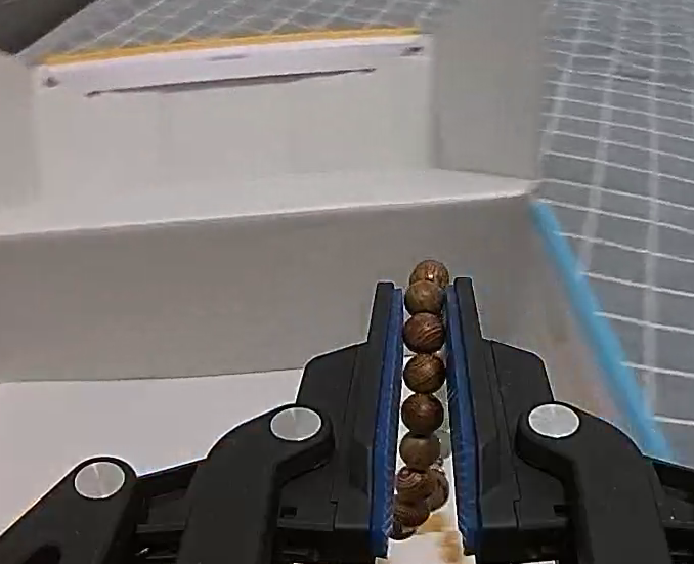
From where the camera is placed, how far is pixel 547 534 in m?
0.07

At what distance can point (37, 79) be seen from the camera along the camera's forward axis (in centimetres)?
46.4

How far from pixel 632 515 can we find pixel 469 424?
28 millimetres

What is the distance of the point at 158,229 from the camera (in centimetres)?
28.2

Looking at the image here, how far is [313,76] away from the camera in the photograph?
48.5cm

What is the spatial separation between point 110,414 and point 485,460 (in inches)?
12.45

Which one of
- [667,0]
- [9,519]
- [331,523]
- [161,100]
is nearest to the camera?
[331,523]

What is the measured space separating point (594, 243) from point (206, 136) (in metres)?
0.31

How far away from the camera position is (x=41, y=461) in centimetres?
32.3

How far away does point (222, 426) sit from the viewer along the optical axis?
1.125 ft

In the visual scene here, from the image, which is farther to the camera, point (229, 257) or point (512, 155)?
point (512, 155)

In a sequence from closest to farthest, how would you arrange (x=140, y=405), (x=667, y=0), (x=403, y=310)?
(x=403, y=310) → (x=140, y=405) → (x=667, y=0)

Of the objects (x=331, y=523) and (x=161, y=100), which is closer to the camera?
(x=331, y=523)

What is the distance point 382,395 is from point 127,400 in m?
0.30

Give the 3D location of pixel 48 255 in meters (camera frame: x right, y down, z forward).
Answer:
(-0.147, -0.007, 0.286)

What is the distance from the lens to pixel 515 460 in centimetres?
7.8

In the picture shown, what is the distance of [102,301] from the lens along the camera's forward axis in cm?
31.2

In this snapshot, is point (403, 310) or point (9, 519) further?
point (9, 519)

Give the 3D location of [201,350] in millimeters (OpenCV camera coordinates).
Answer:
(-82, 40, 347)

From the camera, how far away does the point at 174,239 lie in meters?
0.29

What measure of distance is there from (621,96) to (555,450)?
61.1 cm

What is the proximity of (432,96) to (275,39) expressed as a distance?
137 mm

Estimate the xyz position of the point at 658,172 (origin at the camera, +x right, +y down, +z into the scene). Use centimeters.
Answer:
(27.0, -8.8, 49.4)
